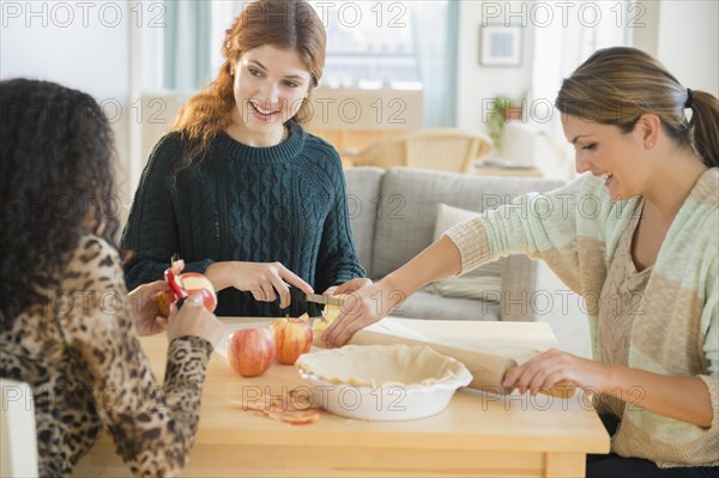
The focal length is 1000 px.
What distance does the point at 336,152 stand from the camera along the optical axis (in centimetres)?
234

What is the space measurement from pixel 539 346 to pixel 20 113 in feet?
3.40

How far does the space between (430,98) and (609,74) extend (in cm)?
723

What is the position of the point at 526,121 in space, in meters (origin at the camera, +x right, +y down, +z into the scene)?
(1.33, -0.93, 7.91)

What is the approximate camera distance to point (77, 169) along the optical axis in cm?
128

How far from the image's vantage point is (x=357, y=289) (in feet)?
6.78

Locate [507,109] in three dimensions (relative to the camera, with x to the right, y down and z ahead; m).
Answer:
(1.15, -1.01, 7.74)

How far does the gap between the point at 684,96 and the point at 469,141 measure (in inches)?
157

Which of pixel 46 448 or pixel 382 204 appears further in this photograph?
pixel 382 204

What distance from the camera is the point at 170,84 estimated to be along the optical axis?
852 centimetres

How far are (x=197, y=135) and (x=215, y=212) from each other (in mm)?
175

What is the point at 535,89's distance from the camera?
8.36 m

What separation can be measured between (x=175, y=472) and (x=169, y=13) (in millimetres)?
7517

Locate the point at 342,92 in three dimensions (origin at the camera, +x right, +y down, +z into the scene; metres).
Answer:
(-0.12, -1.00, 6.81)

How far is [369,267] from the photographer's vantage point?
392cm

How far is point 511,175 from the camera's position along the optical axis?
5.50 meters

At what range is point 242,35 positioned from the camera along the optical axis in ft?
7.14

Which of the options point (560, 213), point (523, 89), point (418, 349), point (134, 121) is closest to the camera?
point (418, 349)

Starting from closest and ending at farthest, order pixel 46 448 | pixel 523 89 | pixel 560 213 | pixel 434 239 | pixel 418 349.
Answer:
1. pixel 46 448
2. pixel 418 349
3. pixel 560 213
4. pixel 434 239
5. pixel 523 89

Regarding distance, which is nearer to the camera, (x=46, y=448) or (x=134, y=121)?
(x=46, y=448)

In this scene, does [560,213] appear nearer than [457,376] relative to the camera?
No

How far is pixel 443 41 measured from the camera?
28.8 ft

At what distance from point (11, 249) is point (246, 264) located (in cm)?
78
